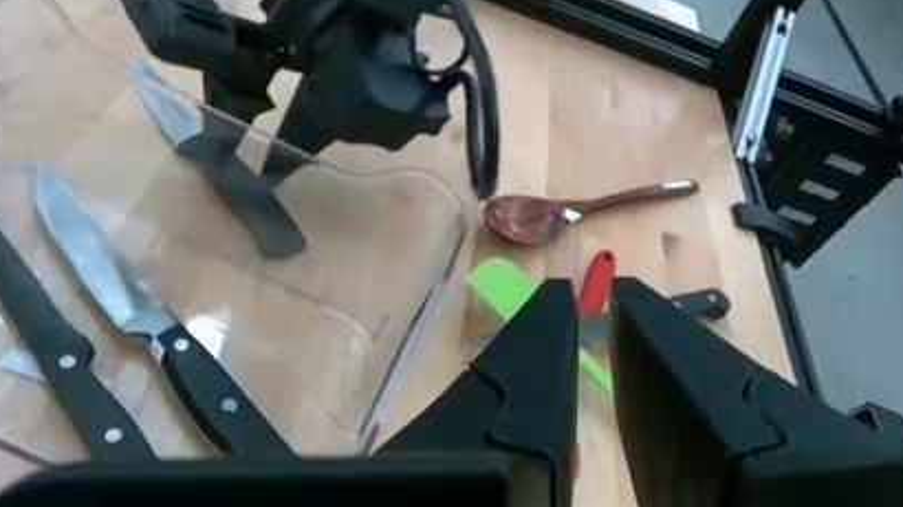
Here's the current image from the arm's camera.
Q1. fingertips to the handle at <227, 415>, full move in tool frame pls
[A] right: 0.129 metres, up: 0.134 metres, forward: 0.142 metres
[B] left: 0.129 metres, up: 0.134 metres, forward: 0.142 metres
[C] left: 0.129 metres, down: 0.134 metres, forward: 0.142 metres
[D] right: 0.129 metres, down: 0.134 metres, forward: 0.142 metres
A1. C

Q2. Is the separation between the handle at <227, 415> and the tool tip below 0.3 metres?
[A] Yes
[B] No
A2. A

